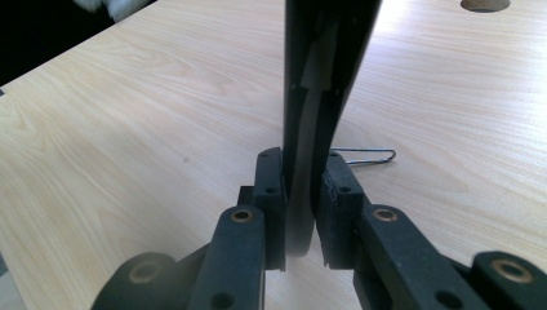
In this photo, of the point at (409,131) and the point at (499,230), the one closer to the camera is the point at (499,230).
Comparing the point at (203,227) and the point at (167,162), the smaller distance from the camera belongs to the point at (203,227).
Subtracting the depth of the point at (278,243) from that of the point at (276,60) gives 0.260 meters.
The photo places the point at (213,107) at a depth of 0.299 meters.
